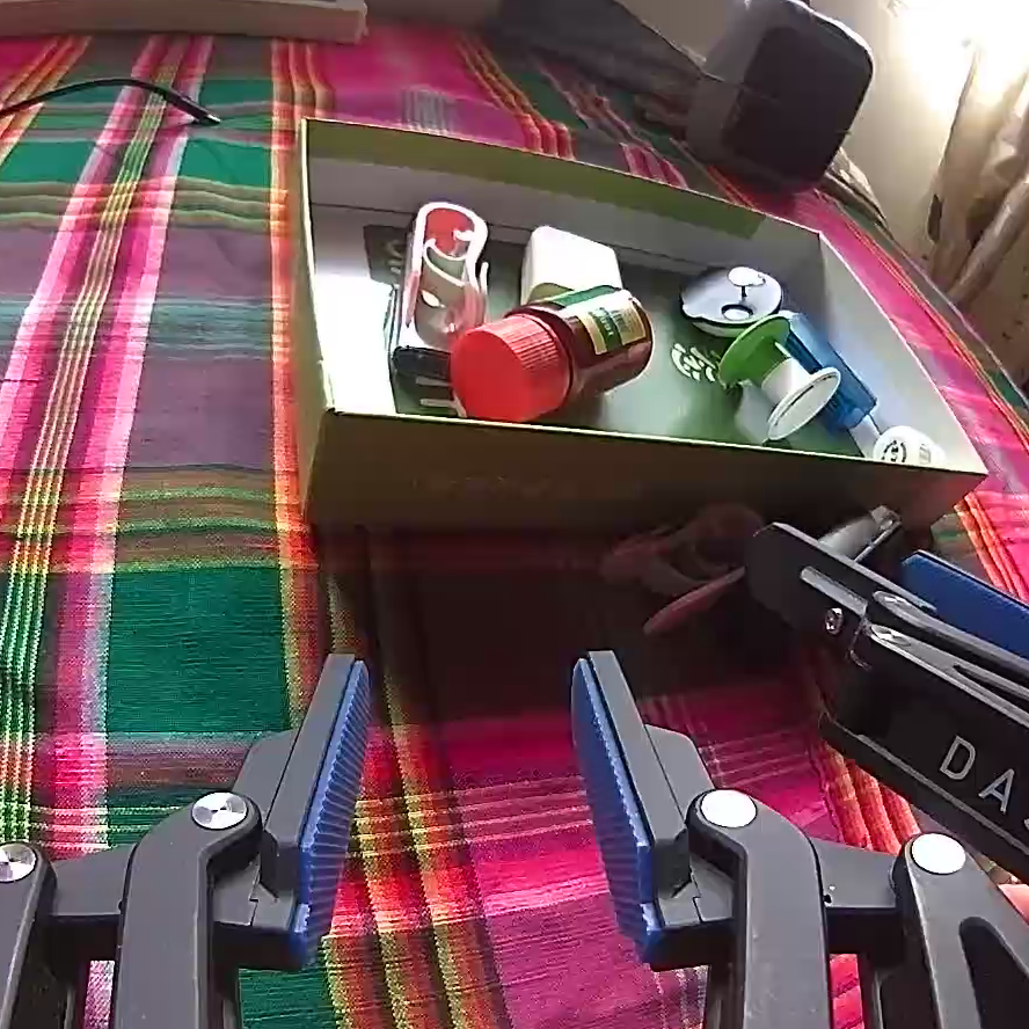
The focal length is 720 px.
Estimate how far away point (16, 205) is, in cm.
20.3
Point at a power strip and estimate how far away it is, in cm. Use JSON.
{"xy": [236, 8], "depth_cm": 34.4}
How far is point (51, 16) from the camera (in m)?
0.30
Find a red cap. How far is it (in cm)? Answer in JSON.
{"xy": [513, 369], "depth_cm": 17.2}
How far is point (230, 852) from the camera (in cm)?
7.1
